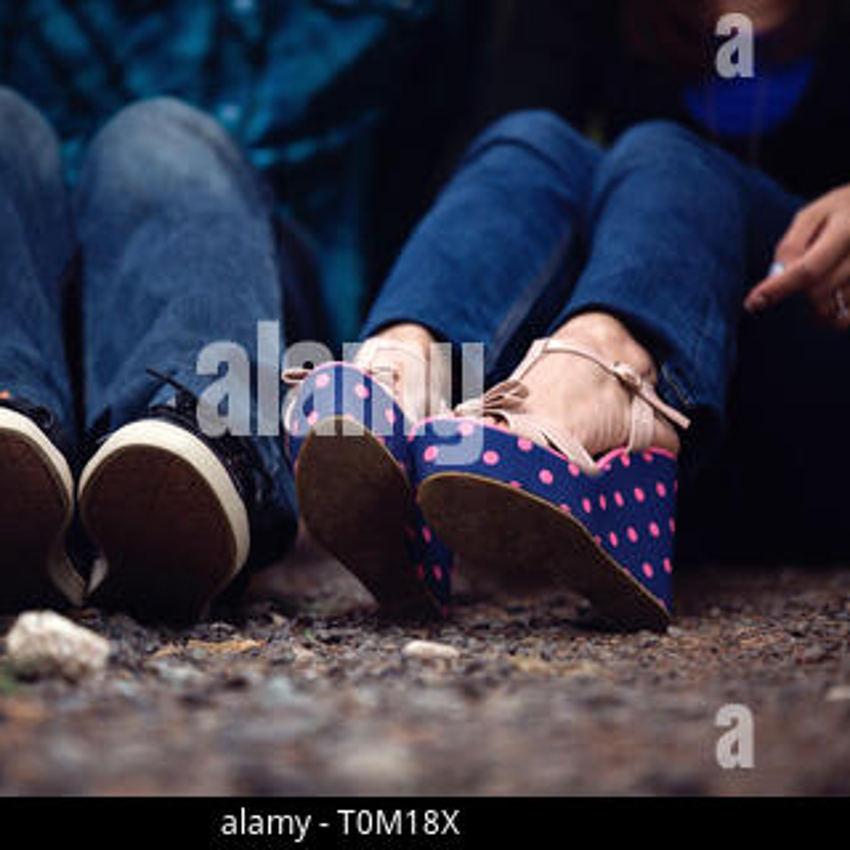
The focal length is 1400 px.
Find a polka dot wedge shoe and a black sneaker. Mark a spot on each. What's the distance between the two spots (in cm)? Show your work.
Polka dot wedge shoe: pixel (556, 498), depth ≈ 82.4 cm
Black sneaker: pixel (173, 511), depth ≈ 84.8 cm
Gap across the image ≈ 22.7 cm
Depth gap = 84.8 − 82.4 = 2.4 cm
Straight-line distance = √(gap across the image² + depth gap²) = √(22.7² + 2.4²) = 22.8 cm
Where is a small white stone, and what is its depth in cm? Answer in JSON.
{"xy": [54, 646], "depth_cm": 76.1}
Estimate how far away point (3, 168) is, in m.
1.060
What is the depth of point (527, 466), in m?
0.818
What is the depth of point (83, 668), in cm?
76.4
